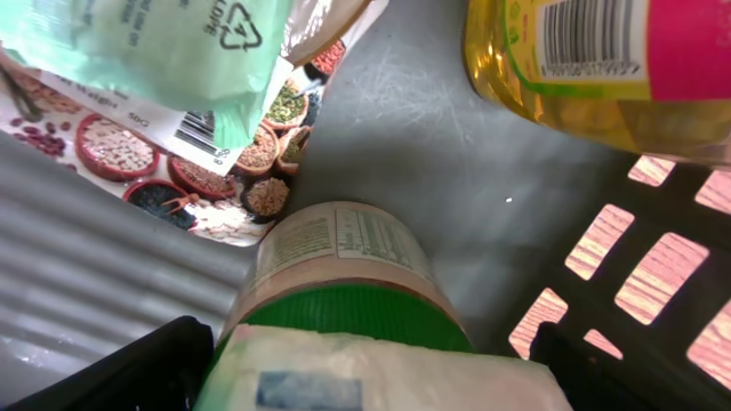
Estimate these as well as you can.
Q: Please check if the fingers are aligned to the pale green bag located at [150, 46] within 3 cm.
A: no
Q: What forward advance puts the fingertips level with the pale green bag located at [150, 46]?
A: 11 mm
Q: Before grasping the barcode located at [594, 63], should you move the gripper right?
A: yes
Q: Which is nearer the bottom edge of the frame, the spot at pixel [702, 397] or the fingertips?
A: the spot at pixel [702, 397]
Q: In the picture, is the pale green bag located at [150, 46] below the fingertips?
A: no
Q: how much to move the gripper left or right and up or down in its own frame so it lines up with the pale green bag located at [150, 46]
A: 43 mm to the left, 68 mm up
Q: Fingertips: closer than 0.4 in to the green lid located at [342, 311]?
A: no
